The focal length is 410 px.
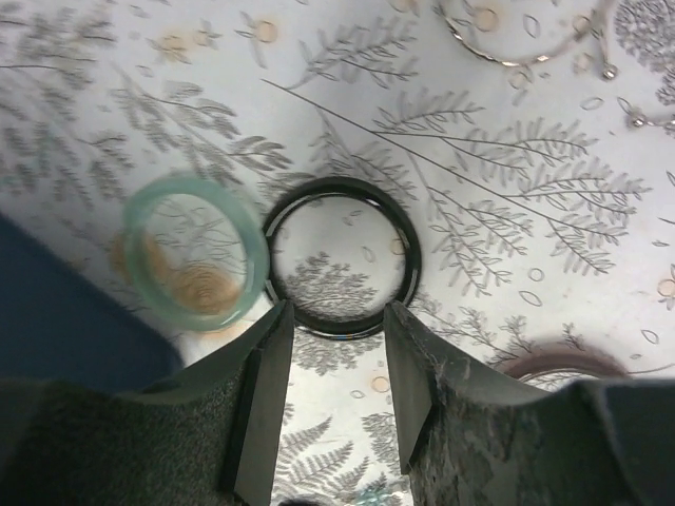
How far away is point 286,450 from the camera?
0.745 feet

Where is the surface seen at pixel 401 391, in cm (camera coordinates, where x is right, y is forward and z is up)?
(1.6, 10.9, -3.5)

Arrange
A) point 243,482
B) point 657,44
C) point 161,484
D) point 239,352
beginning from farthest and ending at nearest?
point 657,44
point 239,352
point 243,482
point 161,484

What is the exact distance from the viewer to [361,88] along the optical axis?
6.72 inches

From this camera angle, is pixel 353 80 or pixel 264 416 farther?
pixel 353 80

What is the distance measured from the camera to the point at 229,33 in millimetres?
171

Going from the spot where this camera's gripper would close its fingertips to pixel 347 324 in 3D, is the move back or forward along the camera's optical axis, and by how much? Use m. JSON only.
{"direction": "forward", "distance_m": 0.051}

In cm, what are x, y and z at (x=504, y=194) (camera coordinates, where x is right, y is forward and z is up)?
(6.9, 17.5, 2.7)

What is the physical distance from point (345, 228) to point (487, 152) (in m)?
0.07

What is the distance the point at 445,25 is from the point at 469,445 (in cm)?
15.8

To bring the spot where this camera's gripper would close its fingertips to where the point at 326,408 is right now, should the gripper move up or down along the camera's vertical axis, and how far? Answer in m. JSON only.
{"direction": "down", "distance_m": 0.061}

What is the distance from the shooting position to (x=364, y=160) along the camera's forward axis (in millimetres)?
179

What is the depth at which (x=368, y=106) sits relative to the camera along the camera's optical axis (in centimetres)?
17.2

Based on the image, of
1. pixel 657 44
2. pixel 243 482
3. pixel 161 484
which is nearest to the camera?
pixel 161 484

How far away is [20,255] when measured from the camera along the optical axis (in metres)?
0.20

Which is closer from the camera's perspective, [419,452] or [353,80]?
[419,452]

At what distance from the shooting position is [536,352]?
192 millimetres

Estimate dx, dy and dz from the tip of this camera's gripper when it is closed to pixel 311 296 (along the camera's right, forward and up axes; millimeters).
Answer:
(-14, 50, 0)

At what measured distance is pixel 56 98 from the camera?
0.19m

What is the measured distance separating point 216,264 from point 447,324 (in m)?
0.12

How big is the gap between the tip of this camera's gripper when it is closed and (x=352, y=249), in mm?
47

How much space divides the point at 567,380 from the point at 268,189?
6.48 inches

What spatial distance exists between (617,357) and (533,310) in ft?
0.15

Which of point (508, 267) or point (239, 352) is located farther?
point (508, 267)

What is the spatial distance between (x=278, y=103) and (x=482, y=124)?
0.282ft

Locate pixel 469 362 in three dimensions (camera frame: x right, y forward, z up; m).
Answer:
(0.028, 0.091, -0.023)

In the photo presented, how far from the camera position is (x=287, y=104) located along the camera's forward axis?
0.579 ft
